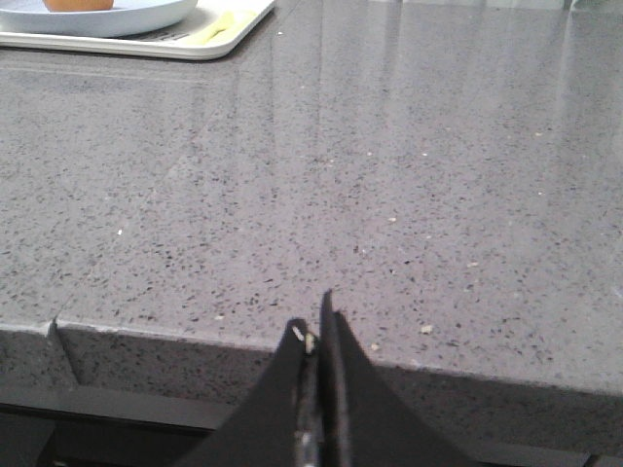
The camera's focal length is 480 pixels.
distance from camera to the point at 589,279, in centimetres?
20.8 cm
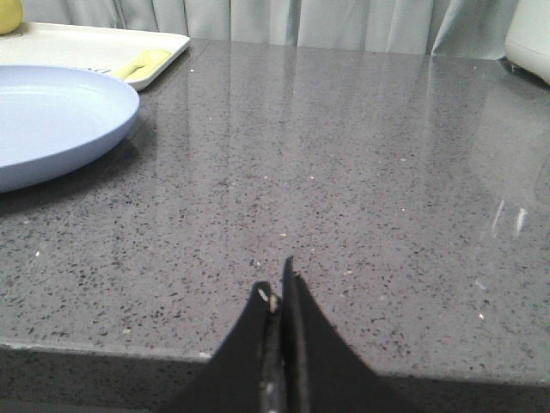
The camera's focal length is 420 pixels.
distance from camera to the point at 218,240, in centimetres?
24.3 cm
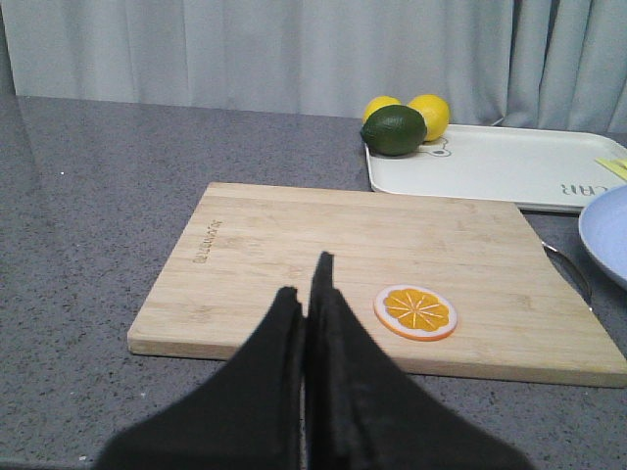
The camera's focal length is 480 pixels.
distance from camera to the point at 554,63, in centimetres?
76.1 cm
